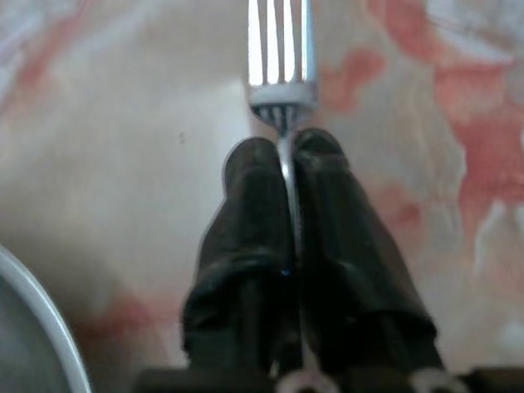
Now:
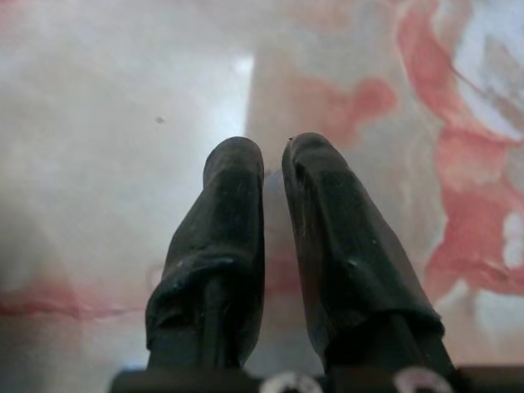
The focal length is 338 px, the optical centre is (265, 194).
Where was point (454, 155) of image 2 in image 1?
[453, 93]
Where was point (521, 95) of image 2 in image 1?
[501, 22]
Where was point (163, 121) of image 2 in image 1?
[184, 138]
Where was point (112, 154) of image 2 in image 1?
[149, 176]
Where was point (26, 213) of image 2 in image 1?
[91, 245]
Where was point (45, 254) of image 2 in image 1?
[116, 275]
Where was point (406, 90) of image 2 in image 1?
[391, 50]
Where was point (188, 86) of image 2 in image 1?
[197, 102]
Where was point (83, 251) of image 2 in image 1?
[147, 264]
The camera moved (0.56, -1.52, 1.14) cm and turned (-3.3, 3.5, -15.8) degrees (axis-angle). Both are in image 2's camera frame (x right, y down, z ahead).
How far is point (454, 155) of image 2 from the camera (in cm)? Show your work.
Same point in image 1: (453, 93)
Lens distortion: small
With the camera's turn undone = (453, 93) rotated by (3.3, -3.5, 15.8) degrees = (452, 127)
Parallax in y = 127 - 155 = -28 px
Pixels from centre = 127 - 194 = -67 px
Depth = (focal length * move down - pixels from centre * move ahead) / parallax = (338 * (-1.52) - (-67) * 1.14) / (-28) = (-513.76 - (-76.38)) / (-28) = -437.38 / (-28) = 15.6 cm
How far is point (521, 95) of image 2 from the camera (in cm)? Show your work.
Same point in image 1: (501, 22)
Lens distortion: small
With the camera's turn undone = (501, 22) rotated by (3.3, -3.5, 15.8) degrees = (516, 73)
Parallax in y = 73 - 95 = -22 px
Pixels from centre = 73 - 194 = -121 px
Depth = (focal length * move down - pixels from centre * move ahead) / parallax = (338 * (-1.52) - (-121) * 1.14) / (-22) = (-513.76 - (-137.94)) / (-22) = -375.82 / (-22) = 17.1 cm
